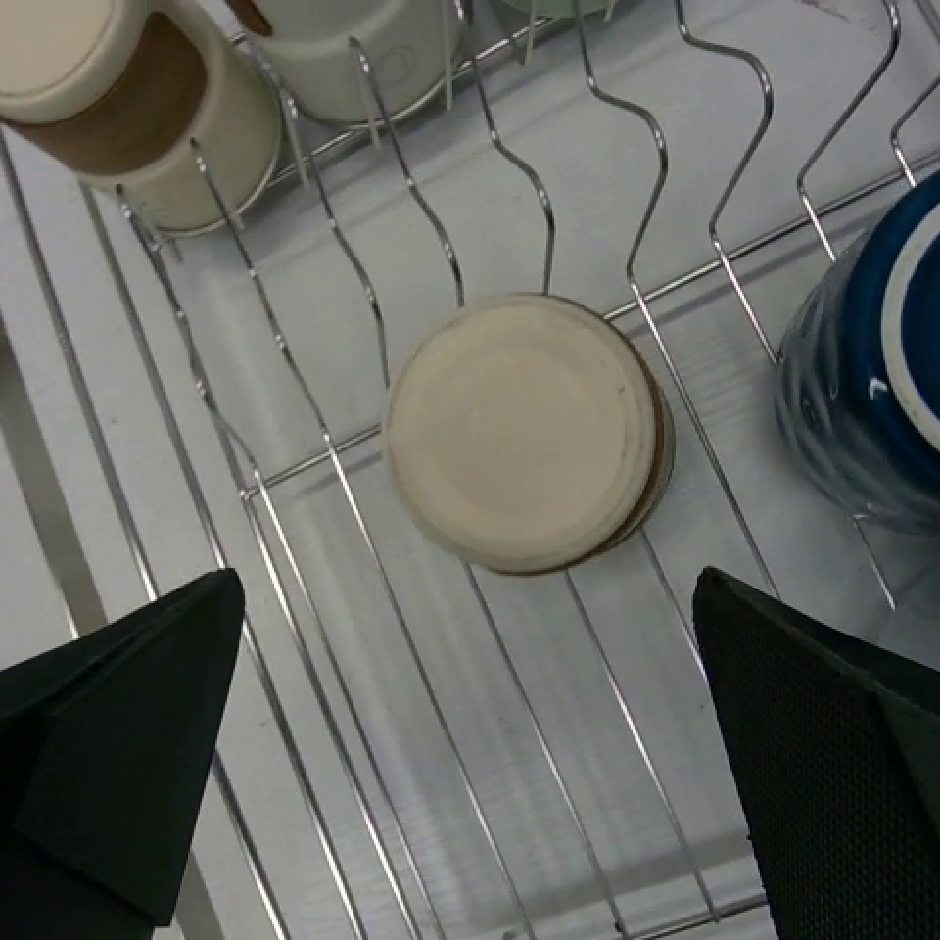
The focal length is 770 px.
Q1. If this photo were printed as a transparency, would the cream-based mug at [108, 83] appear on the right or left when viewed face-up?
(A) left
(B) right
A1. (A)

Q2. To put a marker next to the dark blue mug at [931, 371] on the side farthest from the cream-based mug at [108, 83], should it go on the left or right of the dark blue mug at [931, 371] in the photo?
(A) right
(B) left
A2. (A)

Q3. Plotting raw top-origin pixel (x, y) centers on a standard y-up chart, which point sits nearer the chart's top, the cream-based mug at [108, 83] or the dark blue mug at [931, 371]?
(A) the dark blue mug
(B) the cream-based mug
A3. (A)

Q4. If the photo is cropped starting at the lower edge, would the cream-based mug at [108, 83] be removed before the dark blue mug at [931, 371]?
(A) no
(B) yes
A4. (A)

